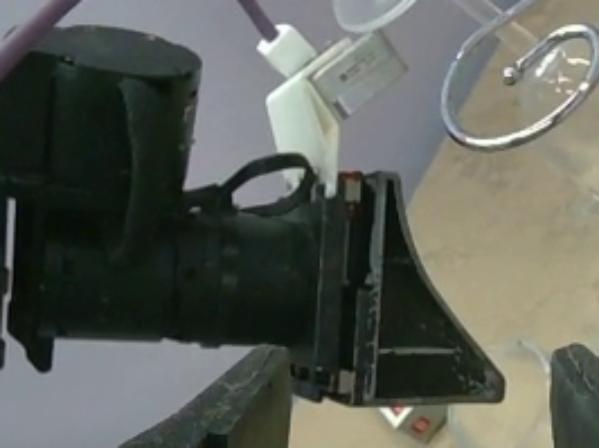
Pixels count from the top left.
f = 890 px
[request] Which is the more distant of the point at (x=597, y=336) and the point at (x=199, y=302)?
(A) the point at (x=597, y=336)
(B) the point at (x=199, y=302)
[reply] A
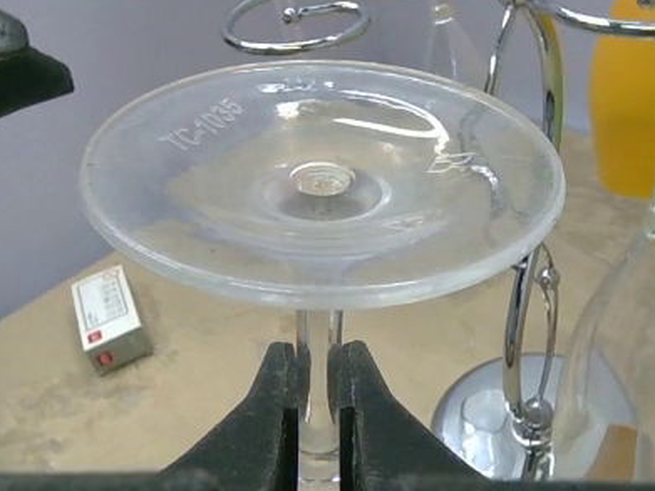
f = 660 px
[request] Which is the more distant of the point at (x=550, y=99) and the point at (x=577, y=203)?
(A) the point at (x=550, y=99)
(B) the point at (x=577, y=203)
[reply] B
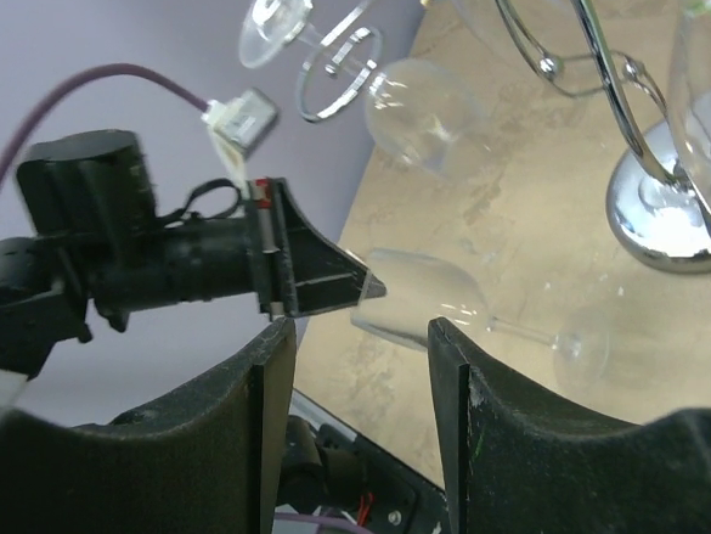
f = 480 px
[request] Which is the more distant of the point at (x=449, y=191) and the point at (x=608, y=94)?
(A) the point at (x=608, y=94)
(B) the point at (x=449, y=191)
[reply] B
